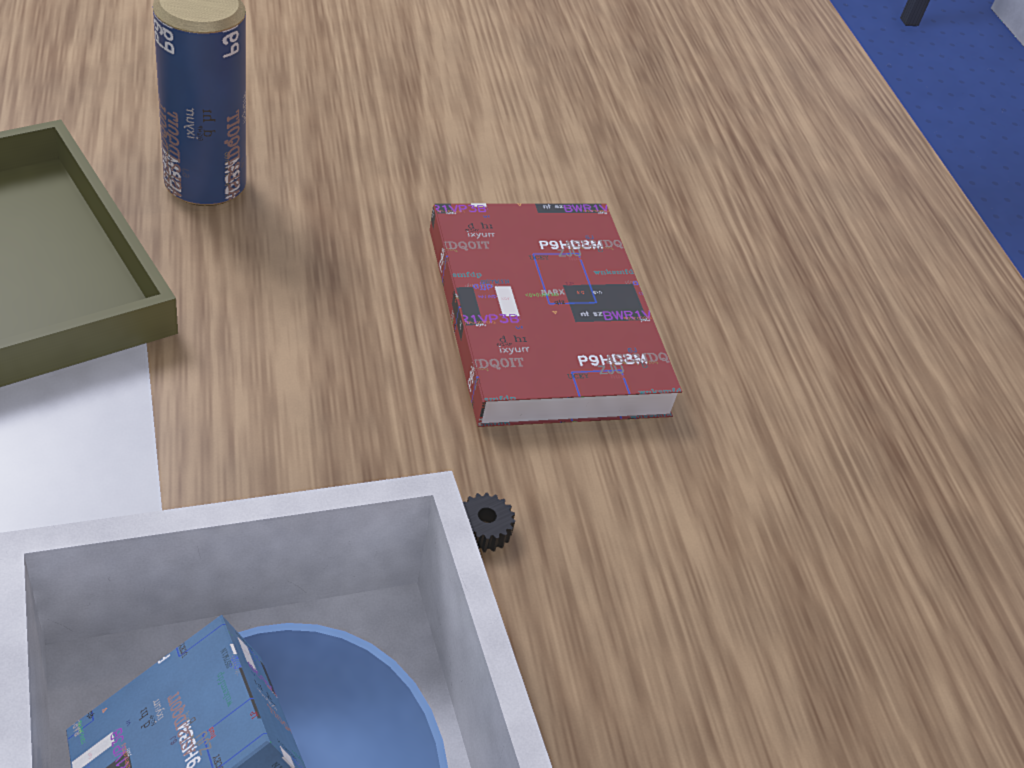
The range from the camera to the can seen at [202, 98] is 70.9 centimeters.
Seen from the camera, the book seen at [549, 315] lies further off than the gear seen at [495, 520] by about 10.1 centimeters.
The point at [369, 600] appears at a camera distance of 58.2 centimeters.
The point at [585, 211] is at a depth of 79.6 centimeters.
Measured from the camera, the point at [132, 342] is 67.2 centimeters away.
